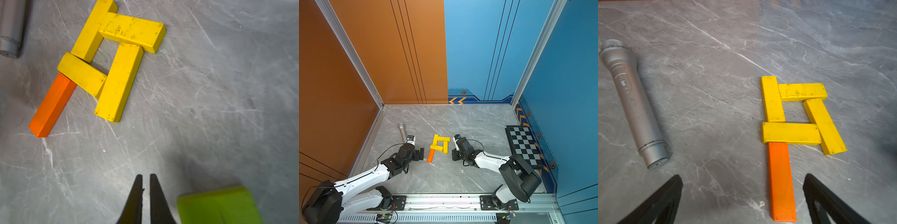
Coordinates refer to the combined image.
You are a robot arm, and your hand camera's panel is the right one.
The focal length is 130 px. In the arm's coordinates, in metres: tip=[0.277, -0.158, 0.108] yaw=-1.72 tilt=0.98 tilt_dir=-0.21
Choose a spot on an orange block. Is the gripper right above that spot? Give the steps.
Orange block: pixel (780, 182)
Going straight down, the gripper lands at: (738, 182)
Gap right in the picture ≈ 0.057 m
Gap up in the picture ≈ -0.001 m
Picture right, in the arm's axes = (cos(yaw), sin(yaw)) = (cos(-1.72), sin(-1.72)) = (-0.149, -0.989)
Picture up, in the arm's axes = (-sin(yaw), cos(yaw)) = (0.989, -0.149)
Move = gap right × picture right + gap up × picture up = 0.057 × (-0.149, -0.989) + (-0.001) × (0.989, -0.149) = (-0.009, -0.056) m
Goal = tip + move = (0.277, -0.158) + (-0.009, -0.056) = (0.268, -0.214) m
Distance to move = √((-0.009)² + (-0.056)²) = 0.057 m
Lined up (within 0.02 m)? 0.057 ≥ 0.02, so no
